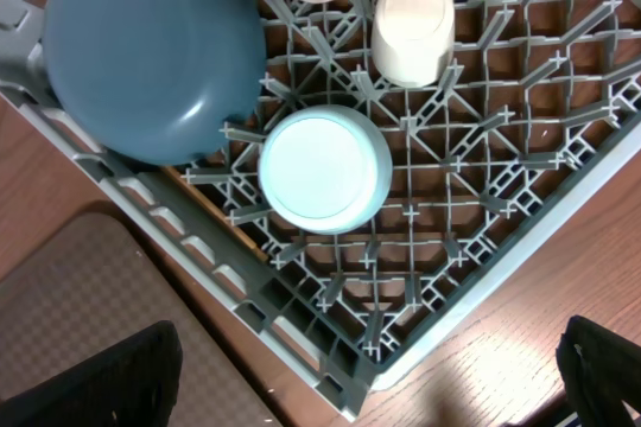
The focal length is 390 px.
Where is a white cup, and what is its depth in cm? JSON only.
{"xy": [412, 29], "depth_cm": 28.1}
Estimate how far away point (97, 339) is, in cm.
45.6
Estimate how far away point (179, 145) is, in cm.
33.4
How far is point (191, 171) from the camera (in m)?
0.392
